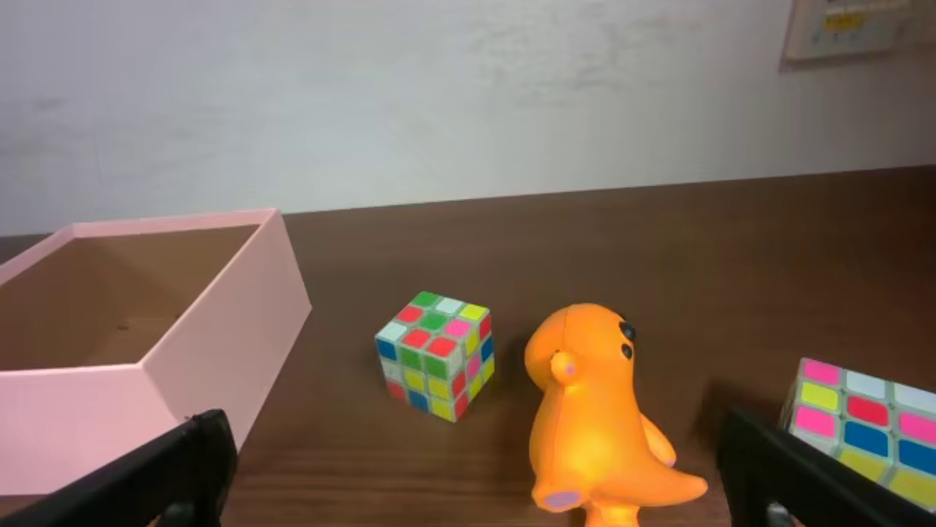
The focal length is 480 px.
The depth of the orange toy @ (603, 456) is 8.7 inches.
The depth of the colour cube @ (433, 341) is 11.7 inches.
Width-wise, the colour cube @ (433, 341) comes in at 3.3 inches.
